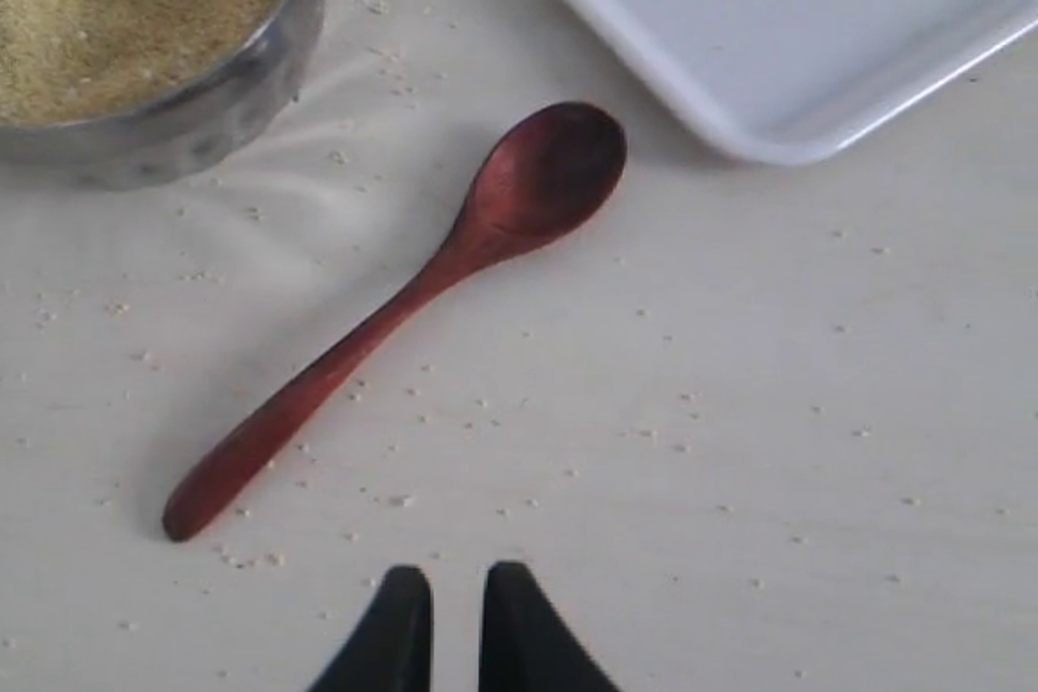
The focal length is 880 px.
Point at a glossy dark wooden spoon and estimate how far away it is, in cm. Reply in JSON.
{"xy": [554, 169], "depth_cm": 27.8}
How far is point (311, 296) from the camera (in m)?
0.28
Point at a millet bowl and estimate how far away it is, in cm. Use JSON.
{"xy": [174, 135], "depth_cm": 24.0}
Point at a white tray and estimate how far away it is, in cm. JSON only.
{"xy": [780, 81], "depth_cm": 29.7}
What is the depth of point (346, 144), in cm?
30.1
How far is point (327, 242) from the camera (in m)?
0.29
